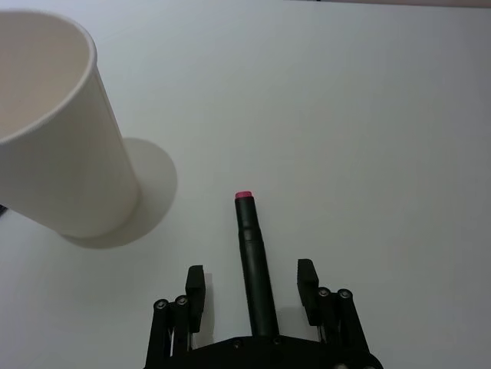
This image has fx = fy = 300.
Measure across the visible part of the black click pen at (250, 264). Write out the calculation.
Physical span: about 1.6 cm
Edges: (242, 266), (266, 262)
Apparent span = sqrt((266 - 242)^2 + (266 - 262)^2) = 24 px
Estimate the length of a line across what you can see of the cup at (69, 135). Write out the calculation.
Physical span: about 13.1 cm
Edges: (69, 20), (69, 235)
Apparent span = 235 - 20 = 215 px
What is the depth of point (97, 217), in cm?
19.5
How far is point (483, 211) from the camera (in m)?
0.233
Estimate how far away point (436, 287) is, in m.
0.206
